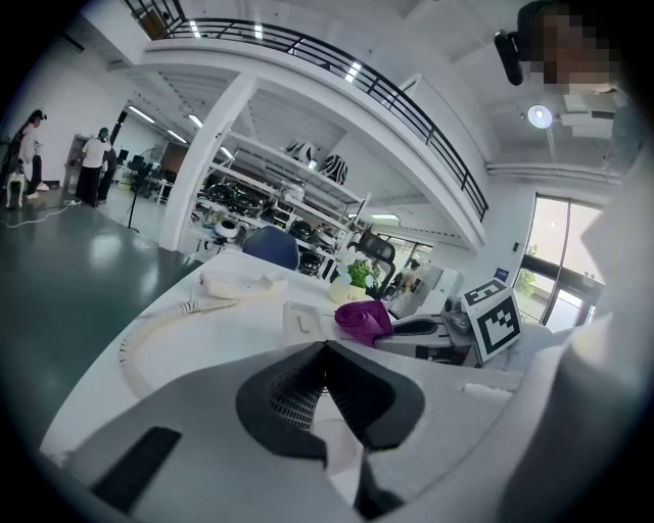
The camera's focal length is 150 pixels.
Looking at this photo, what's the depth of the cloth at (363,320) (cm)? approximately 20.7 cm
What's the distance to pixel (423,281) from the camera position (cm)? approximately 348.3 cm
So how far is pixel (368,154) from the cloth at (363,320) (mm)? approximately 2843 mm
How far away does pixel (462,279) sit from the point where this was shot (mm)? approximately 2928 mm
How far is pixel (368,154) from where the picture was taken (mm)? approximately 2220 mm
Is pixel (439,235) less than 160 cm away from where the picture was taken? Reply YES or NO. NO
